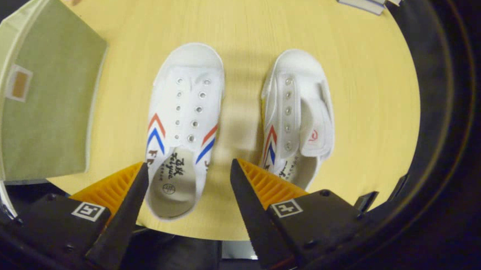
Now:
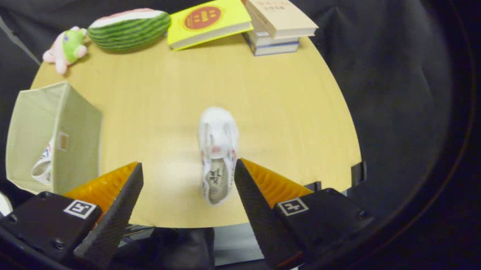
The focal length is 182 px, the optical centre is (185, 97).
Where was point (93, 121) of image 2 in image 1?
[88, 54]
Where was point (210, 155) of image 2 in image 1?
[297, 148]
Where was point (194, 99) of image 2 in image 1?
[256, 35]
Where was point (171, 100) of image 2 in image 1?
[218, 33]
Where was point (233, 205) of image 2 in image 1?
hidden
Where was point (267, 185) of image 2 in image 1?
on the gripper
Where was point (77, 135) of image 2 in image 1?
[50, 76]
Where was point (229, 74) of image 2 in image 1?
[308, 13]
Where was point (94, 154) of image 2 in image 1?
[82, 108]
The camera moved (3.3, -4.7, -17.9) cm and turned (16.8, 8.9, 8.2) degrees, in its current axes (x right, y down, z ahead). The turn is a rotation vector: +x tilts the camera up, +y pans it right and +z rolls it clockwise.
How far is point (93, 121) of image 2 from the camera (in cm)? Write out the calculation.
Same point in image 1: (88, 54)
Lens distortion: too large to triangulate
Depth by eye ≈ 41.0 cm
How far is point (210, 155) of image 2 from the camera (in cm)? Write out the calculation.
Same point in image 1: (297, 148)
Lens distortion: too large to triangulate
Depth by eye ≈ 29.1 cm
